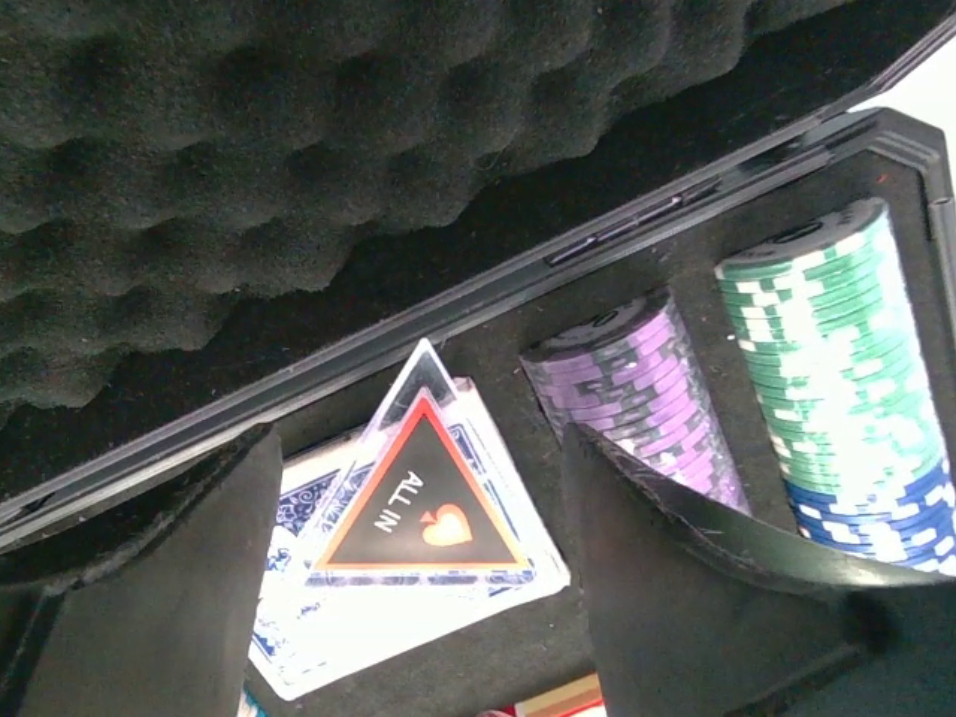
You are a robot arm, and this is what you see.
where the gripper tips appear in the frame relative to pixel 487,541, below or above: Above.
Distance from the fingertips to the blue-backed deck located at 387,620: 6.1 cm.
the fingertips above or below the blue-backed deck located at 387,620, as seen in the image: Above.
